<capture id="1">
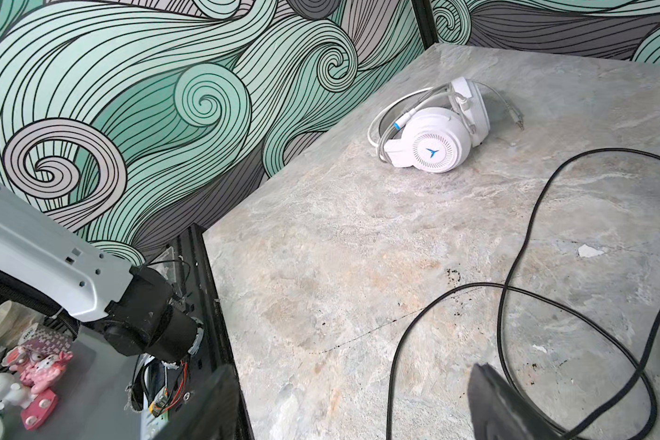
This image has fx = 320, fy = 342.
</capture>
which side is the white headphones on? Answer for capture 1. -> right
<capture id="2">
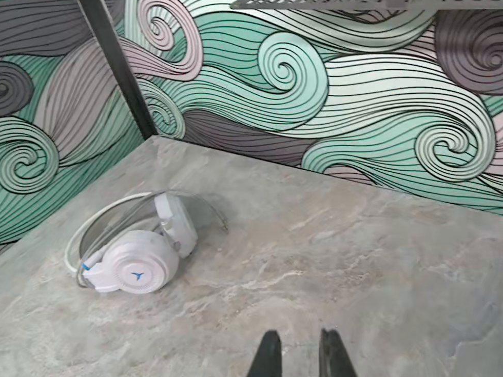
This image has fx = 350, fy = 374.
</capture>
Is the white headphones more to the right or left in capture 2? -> left
